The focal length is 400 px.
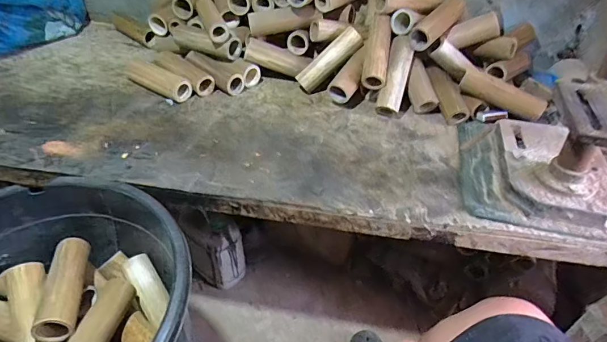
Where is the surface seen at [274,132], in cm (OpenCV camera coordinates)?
(-6.2, -8.2, 86.1)

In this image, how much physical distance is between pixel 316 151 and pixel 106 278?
0.474m

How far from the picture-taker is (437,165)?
2.585 ft

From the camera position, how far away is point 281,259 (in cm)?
121.4

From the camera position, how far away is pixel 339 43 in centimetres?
94.1

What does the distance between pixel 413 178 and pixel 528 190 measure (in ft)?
0.616

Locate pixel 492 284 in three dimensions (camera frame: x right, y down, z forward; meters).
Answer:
(0.445, 0.267, 0.942)

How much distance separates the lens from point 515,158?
2.419 feet

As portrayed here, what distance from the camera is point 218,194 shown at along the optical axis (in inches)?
27.97

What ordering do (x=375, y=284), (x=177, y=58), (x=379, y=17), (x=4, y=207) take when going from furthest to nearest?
(x=375, y=284), (x=177, y=58), (x=379, y=17), (x=4, y=207)

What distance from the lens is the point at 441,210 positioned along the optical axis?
682 millimetres

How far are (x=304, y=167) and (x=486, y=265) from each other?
0.511 metres

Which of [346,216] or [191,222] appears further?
[191,222]

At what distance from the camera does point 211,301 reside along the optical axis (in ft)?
3.673

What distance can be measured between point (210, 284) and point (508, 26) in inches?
42.72

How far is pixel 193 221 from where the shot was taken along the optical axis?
1040mm

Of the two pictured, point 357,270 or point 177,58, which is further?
point 357,270

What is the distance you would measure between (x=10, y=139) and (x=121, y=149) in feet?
0.779

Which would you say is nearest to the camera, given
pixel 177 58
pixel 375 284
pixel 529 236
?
pixel 529 236

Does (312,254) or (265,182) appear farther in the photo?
(312,254)

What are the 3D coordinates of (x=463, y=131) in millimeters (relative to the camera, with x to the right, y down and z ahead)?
(359, -89, 901)

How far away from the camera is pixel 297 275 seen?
120.6 cm

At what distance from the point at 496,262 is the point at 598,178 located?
32.8cm
